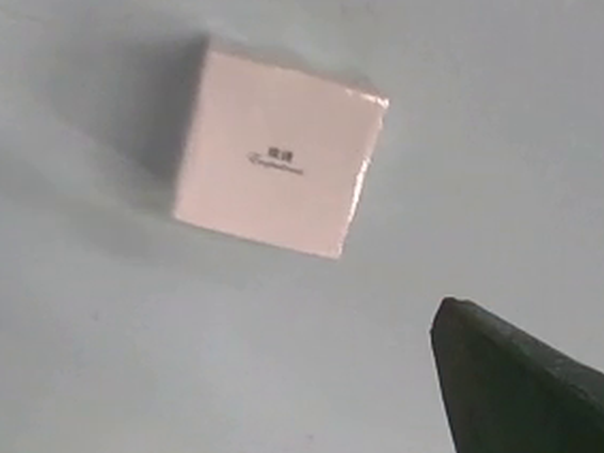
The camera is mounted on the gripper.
distance camera point (423, 73)
Reply in plain English.
Answer:
The camera sees point (423, 73) at a depth of 29.5 cm.
How far off is point (374, 182) from whoever took this picture? Reply in plain English.
Answer:
Looking through the camera, point (374, 182) is about 30.5 cm away.
what depth is point (434, 52) at
Reply in plain English.
Answer:
From the lens, point (434, 52) is about 29.3 cm away.
How far back from the lens is point (60, 114)? Reply in plain English.
Answer:
The camera is separated from point (60, 114) by 28.3 cm.
Estimate the distance from the camera to point (541, 263). Reply in plain English.
Answer:
Seen from the camera, point (541, 263) lies at a depth of 32.2 cm.
